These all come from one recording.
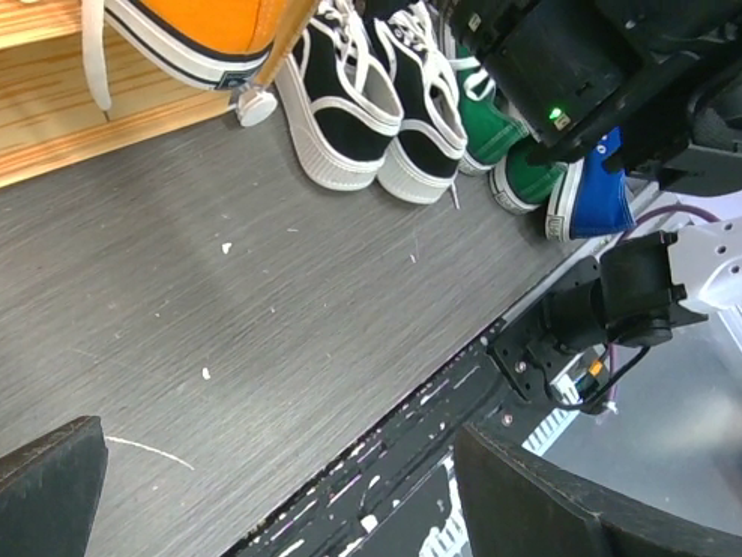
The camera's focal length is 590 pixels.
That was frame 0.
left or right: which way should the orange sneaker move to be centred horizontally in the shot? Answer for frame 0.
Right.
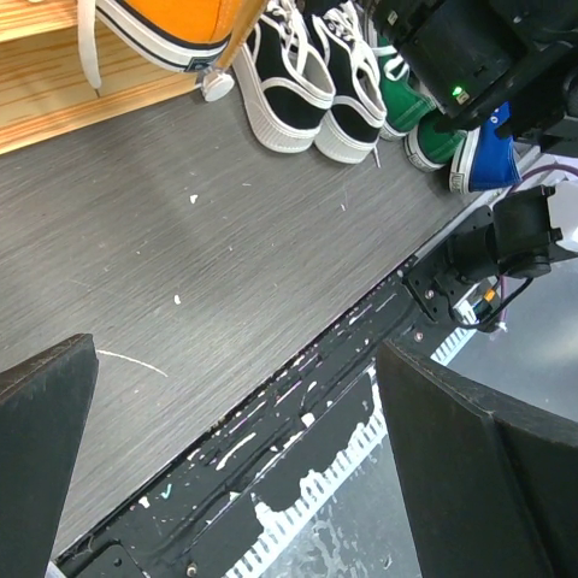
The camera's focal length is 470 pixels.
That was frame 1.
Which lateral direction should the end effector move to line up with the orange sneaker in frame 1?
Left.
